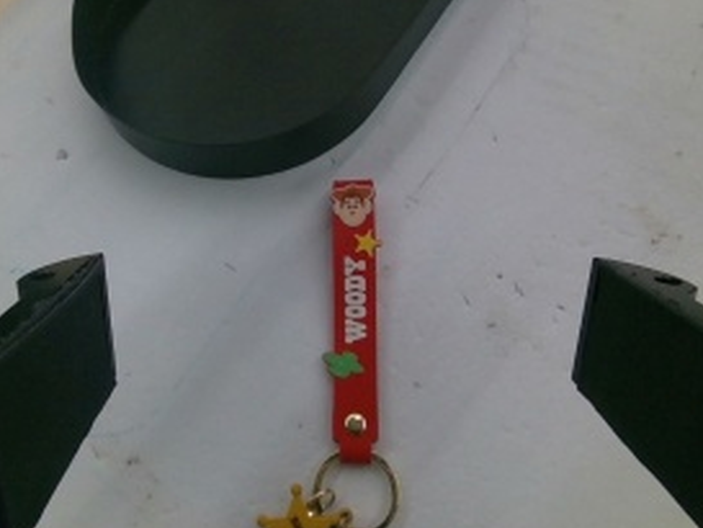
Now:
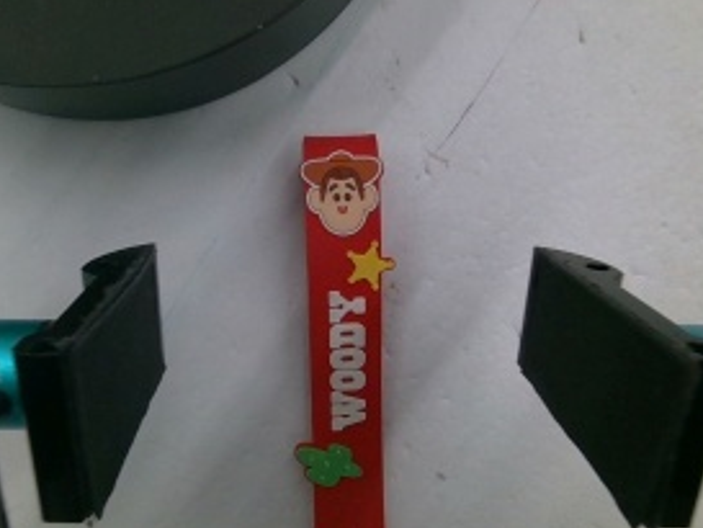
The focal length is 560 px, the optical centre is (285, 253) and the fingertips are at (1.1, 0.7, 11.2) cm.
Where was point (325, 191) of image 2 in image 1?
[343, 204]
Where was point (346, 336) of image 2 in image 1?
[354, 283]
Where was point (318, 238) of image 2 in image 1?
[338, 227]
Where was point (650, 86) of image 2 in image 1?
[538, 162]
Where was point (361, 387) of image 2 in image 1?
[363, 316]
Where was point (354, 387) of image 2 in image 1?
[359, 316]
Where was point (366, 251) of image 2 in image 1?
[365, 234]
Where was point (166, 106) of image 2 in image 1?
[256, 169]
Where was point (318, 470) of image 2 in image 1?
[336, 367]
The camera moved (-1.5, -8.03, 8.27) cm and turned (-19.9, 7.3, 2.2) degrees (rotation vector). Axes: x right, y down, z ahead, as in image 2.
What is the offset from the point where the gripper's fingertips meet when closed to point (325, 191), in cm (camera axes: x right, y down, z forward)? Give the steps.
In image 1: (343, 204)
Lens distortion: small
With the camera's turn undone = (343, 204) rotated by (19.9, -7.3, -2.2) degrees = (267, -7)
Shift in y = -7 − 191 = -198 px
Pixels from centre = -7 − 253 = -260 px
Depth = (focal length × move down − pixels from centre × move ahead) ÷ shift = (560 × (-8.03) − (-260) × 8.27) ÷ (-198) = (-4496.8 − (-2150.2)) ÷ (-198) = -2346.6 ÷ (-198) = 11.9 cm
Right of the camera = (x − centre x) × depth ÷ focal length = (325 − 285) × 11.9 ÷ 560 = 0.8 cm
Down from the camera = (y − centre y) × depth ÷ focal length = (191 − 253) × 11.9 ÷ 560 = -1.3 cm
From the fingertips = (right, down, depth) − fingertips = (0.8, -1.3, 11.9) − (1.1, 0.7, 11.2) = (-0.3, -2.0, 0.7) cm
Between the fingers? maybe
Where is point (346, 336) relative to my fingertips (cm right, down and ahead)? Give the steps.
In image 1: (354, 283)
Lens distortion: small
With the camera's turn undone = (354, 283) rotated by (19.9, -7.3, -2.2) degrees = (280, 82)
Shift in y = 82 − 336 = -254 px
Pixels from centre = 82 − 253 = -171 px
Depth = (focal length × move down − pixels from centre × move ahead) ÷ shift = (560 × (-8.03) − (-171) × 8.27) ÷ (-254) = (-4496.8 − (-1414.17)) ÷ (-254) = -3082.63 ÷ (-254) = 12.1 cm
Right of the camera = (x − centre x) × depth ÷ focal length = (346 − 285) × 12.1 ÷ 560 = 1.3 cm
Down from the camera = (y − centre y) × depth ÷ focal length = (336 − 253) × 12.1 ÷ 560 = 1.8 cm
From the fingertips = (right, down, depth) − fingertips = (1.3, 1.8, 12.1) − (1.1, 0.7, 11.2) = (0.2, 1.1, 0.9) cm
Between the fingers? maybe
